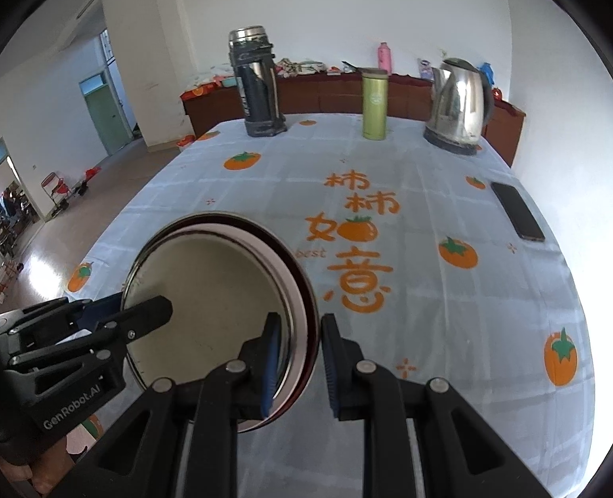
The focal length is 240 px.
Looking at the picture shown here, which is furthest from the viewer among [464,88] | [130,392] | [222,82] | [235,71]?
[222,82]

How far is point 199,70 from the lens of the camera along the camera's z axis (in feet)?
6.902

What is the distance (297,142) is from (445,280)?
47.2 centimetres

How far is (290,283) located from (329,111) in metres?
2.340

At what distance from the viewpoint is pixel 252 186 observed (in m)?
0.438

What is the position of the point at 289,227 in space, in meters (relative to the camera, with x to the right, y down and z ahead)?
(-0.025, -0.031, 0.347)

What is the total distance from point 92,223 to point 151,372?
323.6 centimetres

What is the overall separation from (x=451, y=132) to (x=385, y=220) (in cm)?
37.6

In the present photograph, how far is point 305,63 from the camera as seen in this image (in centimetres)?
189.3

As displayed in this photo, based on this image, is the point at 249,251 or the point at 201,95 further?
the point at 201,95

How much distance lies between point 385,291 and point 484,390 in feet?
0.533

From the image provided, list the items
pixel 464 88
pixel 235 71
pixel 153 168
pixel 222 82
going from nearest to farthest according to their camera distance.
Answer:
pixel 464 88, pixel 235 71, pixel 222 82, pixel 153 168

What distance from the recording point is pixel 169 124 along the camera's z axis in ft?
9.356

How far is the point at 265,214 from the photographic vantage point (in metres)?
0.375

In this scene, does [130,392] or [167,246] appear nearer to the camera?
[167,246]

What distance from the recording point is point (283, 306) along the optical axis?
0.107 meters

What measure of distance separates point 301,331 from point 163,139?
415.1 cm

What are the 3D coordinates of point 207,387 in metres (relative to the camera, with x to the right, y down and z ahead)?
(-0.031, 0.043, 0.062)

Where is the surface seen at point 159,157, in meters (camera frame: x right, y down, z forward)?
(-2.193, -1.404, 2.987)

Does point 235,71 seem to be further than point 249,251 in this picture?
Yes

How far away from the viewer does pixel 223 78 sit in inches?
81.20

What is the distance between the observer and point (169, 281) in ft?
0.428

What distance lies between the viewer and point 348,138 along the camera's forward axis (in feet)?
1.823
